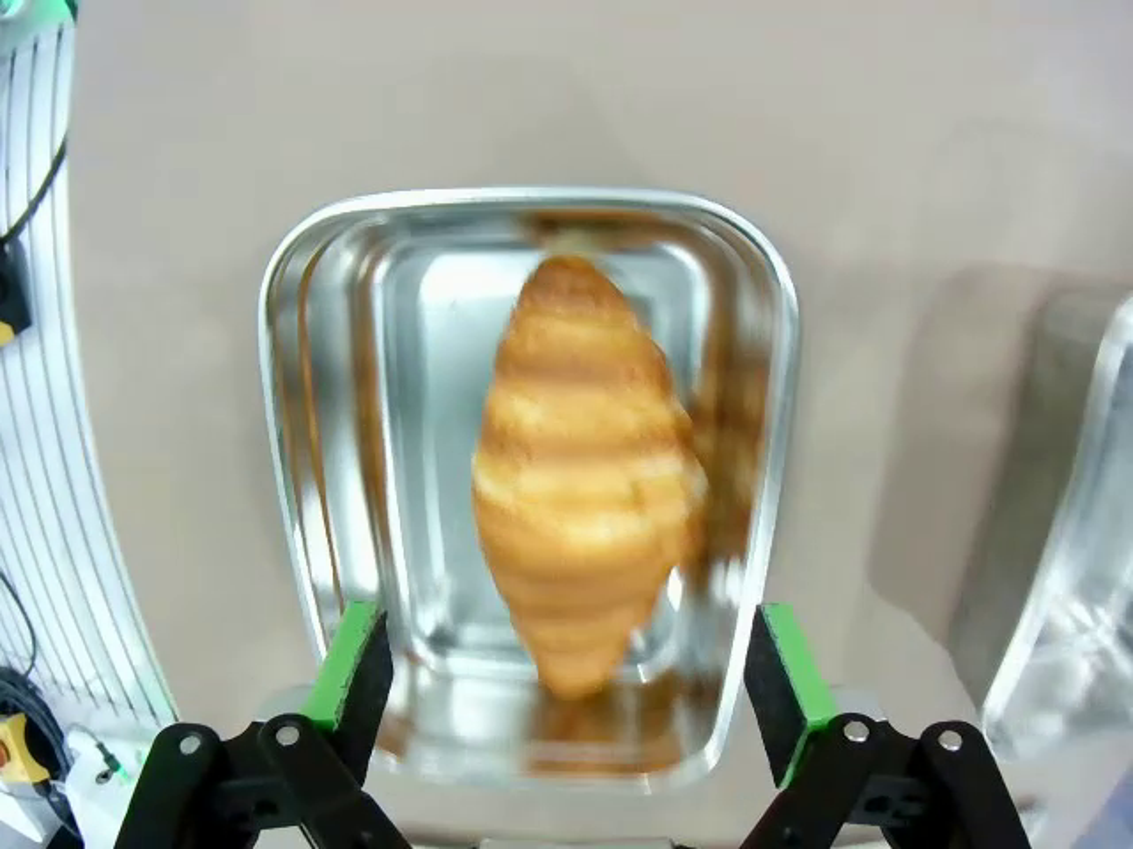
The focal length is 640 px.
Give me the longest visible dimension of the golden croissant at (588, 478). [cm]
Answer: 11.2 centimetres
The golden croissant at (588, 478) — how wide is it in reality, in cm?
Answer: 6.2 centimetres
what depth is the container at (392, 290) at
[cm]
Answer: 18.8 centimetres
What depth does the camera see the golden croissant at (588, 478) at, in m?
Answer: 0.163 metres
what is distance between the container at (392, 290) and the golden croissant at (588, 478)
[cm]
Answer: 8.5 centimetres
